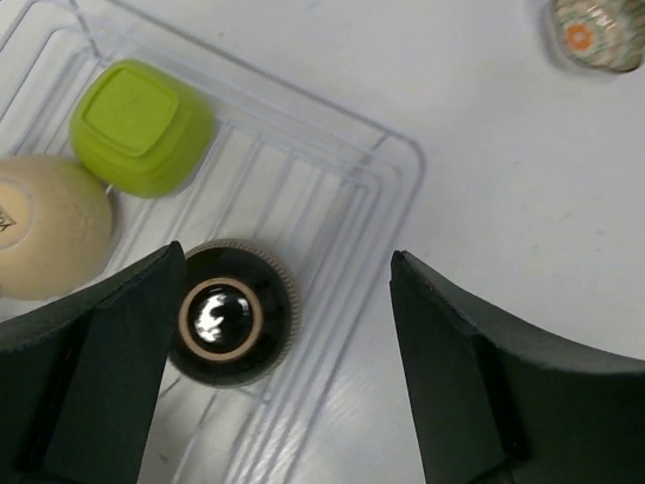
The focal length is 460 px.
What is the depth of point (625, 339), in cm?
41.9
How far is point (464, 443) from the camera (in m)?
0.084
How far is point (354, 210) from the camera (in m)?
0.409
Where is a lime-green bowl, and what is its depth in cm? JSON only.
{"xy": [143, 127], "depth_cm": 33.3}
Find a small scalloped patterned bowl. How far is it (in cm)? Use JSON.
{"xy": [603, 21], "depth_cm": 44.9}
